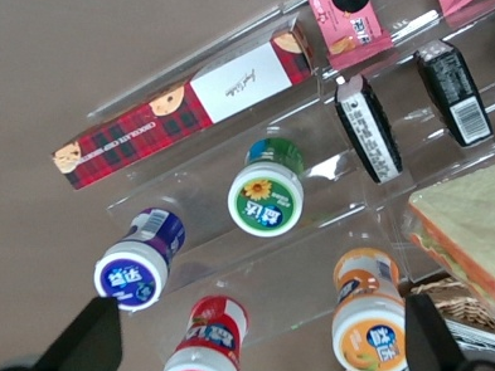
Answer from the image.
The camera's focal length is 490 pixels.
What horizontal direction, left or right, takes the wicker basket near <450, 294> to the plaid biscuit box near <255, 72> in this picture?
=> Left.
i'm wondering: would 100mm forward take the fingertips past the plaid biscuit box near <255, 72>?
=> No.
